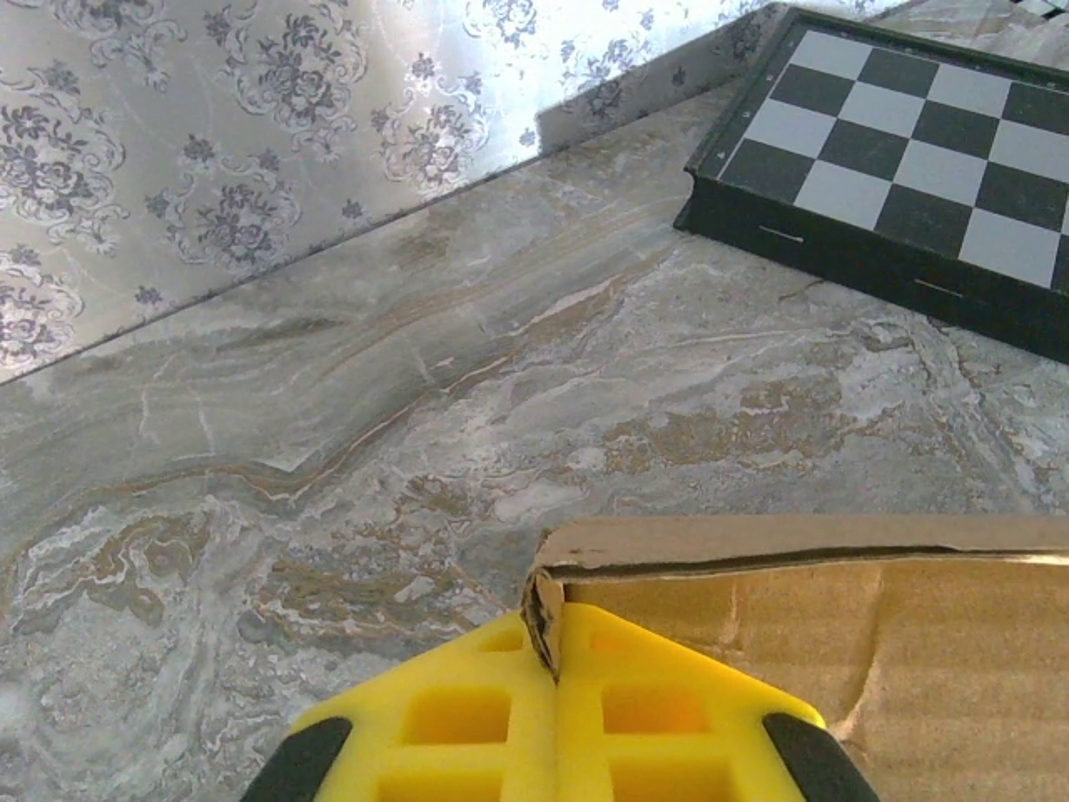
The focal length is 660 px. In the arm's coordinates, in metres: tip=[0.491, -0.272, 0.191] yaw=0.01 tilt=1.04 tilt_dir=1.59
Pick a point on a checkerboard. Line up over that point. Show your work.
Checkerboard: pixel (926, 146)
Where the gripper would land: (560, 765)
Gap right in the image: about 0.199 m
Gap up in the image: about 0.286 m
Image right, in the arm's axes = (cos(yaw), sin(yaw)) = (cos(0.01), sin(0.01)) = (1.000, 0.010)
Image up, in the arm's axes = (-sin(yaw), cos(yaw)) = (-0.010, 1.000)
Move = gap right * image right + gap up * image up = 0.199 * (1.000, 0.010) + 0.286 * (-0.010, 1.000) = (0.196, 0.288) m
Goal = tip + move = (0.491, -0.272) + (0.196, 0.288) = (0.687, 0.016) m
Distance to move = sqrt(0.196^2 + 0.288^2) = 0.348 m
Lined up before the move (within 0.02 m)? 0.348 >= 0.02, so no
